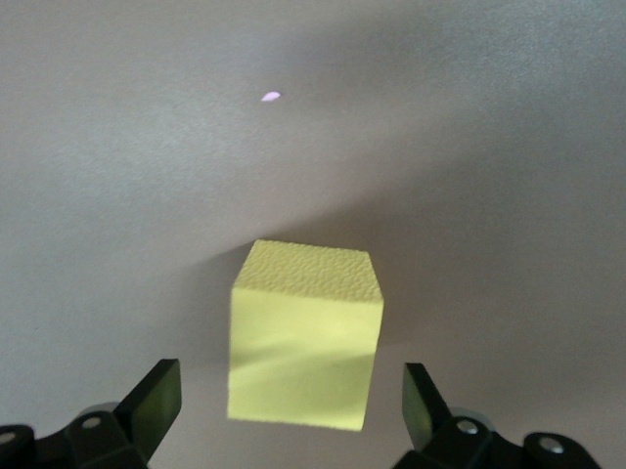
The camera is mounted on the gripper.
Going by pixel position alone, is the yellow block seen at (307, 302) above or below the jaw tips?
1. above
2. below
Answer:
1.
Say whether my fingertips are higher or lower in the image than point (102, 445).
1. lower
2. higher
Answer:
2.
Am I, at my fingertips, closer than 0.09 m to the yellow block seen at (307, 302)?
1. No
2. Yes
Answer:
2.
